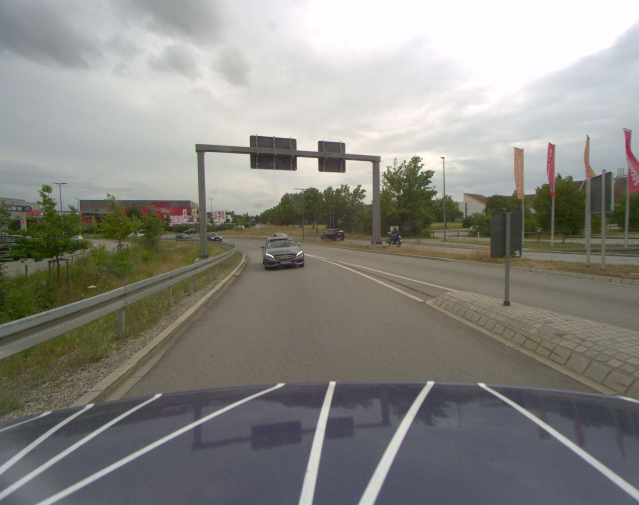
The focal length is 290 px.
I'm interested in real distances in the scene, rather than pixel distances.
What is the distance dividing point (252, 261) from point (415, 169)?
2546 cm

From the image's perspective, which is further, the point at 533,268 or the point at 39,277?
the point at 39,277

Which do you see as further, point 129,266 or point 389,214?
point 389,214

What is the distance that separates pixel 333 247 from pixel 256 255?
23.7 ft

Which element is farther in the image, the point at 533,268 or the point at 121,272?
the point at 121,272

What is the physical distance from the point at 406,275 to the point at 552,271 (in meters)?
4.56

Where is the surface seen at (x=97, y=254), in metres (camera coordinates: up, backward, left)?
(-0.13, -22.27, 16.27)

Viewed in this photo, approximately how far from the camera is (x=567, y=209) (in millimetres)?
38936

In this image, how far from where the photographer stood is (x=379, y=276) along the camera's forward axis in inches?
400

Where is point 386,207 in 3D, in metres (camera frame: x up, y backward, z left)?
(6.01, -38.15, -9.04)

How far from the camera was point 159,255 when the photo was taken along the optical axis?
1414 inches

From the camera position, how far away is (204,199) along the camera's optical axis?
17.1 metres

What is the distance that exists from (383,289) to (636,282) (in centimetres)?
622

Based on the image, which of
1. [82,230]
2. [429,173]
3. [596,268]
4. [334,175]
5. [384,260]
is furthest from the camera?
[429,173]

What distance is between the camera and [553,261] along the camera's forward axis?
12.0 metres

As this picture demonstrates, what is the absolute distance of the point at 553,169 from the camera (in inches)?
822

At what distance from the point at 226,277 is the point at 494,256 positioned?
32.9ft

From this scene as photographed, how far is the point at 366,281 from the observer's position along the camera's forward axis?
9.45m

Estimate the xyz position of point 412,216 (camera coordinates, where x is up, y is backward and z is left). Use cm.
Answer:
(451, -3602, -1188)

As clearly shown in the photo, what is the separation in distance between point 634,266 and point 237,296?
13.7 metres

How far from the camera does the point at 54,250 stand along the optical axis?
1680cm

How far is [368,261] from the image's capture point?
49.3 feet

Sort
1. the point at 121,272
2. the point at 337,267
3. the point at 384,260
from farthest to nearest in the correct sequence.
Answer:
1. the point at 121,272
2. the point at 384,260
3. the point at 337,267
